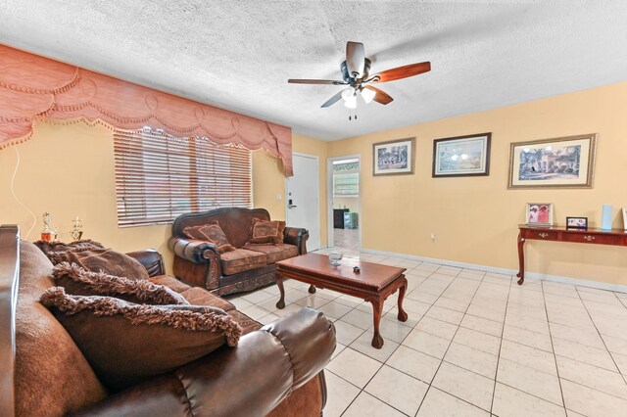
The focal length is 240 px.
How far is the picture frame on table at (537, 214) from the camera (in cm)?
311.1
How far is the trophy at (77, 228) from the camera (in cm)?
229.5
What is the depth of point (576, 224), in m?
2.80
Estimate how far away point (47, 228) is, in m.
2.15
